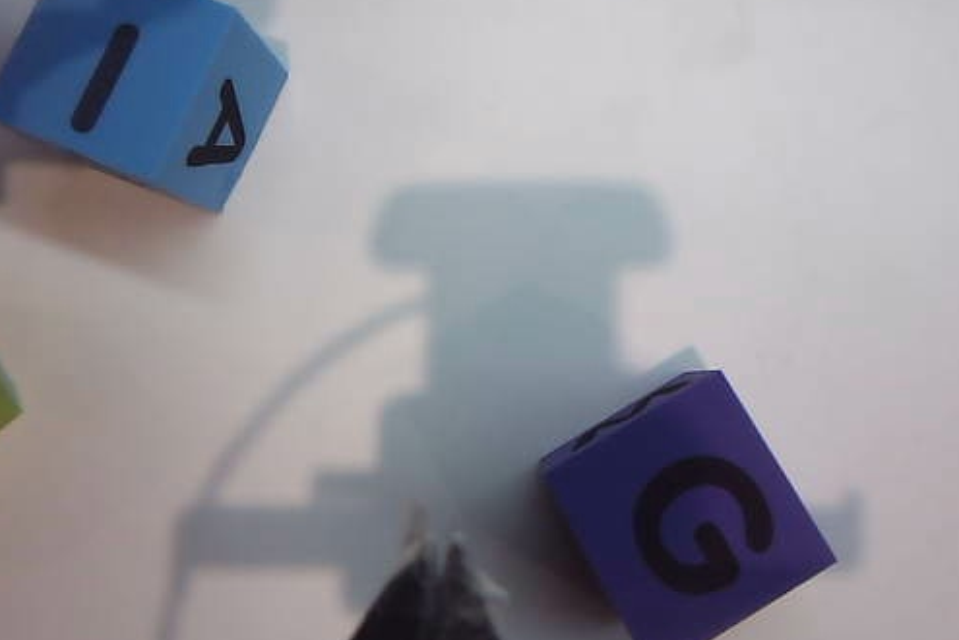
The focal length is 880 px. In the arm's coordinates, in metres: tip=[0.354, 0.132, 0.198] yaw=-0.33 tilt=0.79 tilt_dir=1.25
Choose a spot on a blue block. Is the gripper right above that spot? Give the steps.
Blue block: at (130, 72)
Where the gripper would land: (501, 478)
Error right in the image ≈ -0.096 m
Error up in the image ≈ 0.101 m
Image right, in the arm's axes = (cos(yaw), sin(yaw)) = (cos(-0.33), sin(-0.33)) = (0.946, -0.324)
Image up, in the arm's axes = (-sin(yaw), cos(yaw)) = (0.324, 0.946)
Move = error right × image right + error up × image up = -0.096 × (0.946, -0.324) + 0.101 × (0.324, 0.946) = (-0.058, 0.127) m
New position = tip + move = (0.354, 0.132) + (-0.058, 0.127) = (0.296, 0.259) m
Length of the move = √((-0.058)² + 0.127²) = 0.140 m
Lined up (within 0.02 m)? 0.140 ≥ 0.02, so no
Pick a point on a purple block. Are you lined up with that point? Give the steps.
Purple block: at (694, 530)
Where the gripper would land: (501, 478)
Error right in the image ≈ 0.047 m
Error up in the image ≈ -0.008 m
Image right, in the arm's axes = (cos(yaw), sin(yaw)) = (cos(-0.33), sin(-0.33)) = (0.946, -0.324)
Image up, in the arm's axes = (-sin(yaw), cos(yaw)) = (0.324, 0.946)
Move = error right × image right + error up × image up = 0.047 × (0.946, -0.324) + (-0.008) × (0.324, 0.946) = (0.042, -0.023) m
New position = tip + move = (0.354, 0.132) + (0.042, -0.023) = (0.396, 0.109) m
Length of the move = √(0.042² + (-0.023)²) = 0.048 m
Lined up (within 0.02 m)? 0.048 ≥ 0.02, so no
